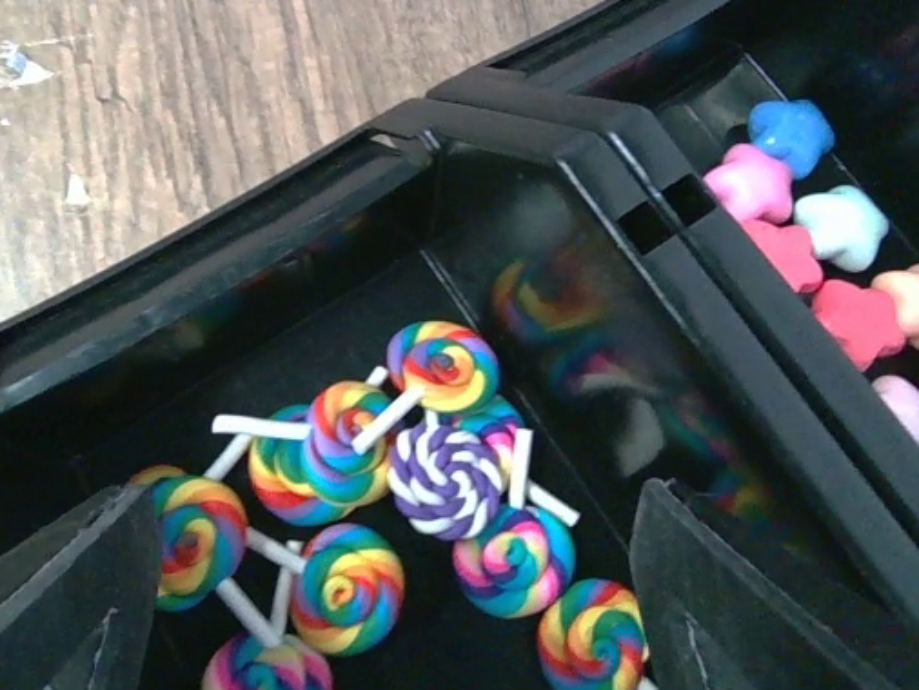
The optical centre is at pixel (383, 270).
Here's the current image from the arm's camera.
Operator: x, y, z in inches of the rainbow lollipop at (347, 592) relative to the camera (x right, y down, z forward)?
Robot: [-0.3, 2.7, 6.0]
